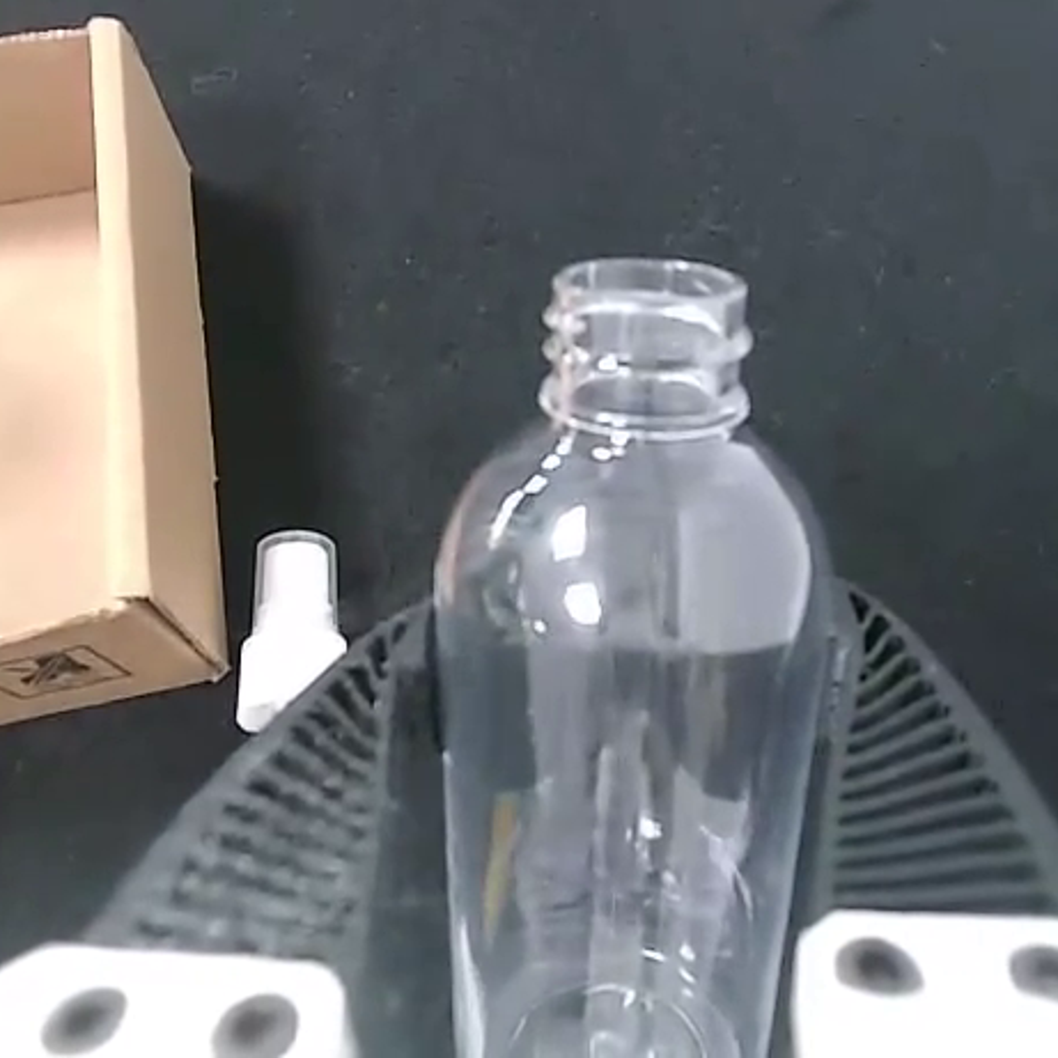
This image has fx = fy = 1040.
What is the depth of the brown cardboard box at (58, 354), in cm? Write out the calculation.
Actual size ≈ 15.9 cm
Edges: (58, 33), (58, 710)
Size in pixels = 710 − 33 = 677 px
Depth = focal length × actual size / size in pixels = 1040 × 15.9 / 677 = 24.4 cm
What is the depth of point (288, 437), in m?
0.264
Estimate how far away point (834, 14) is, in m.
0.328
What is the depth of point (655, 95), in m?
0.314
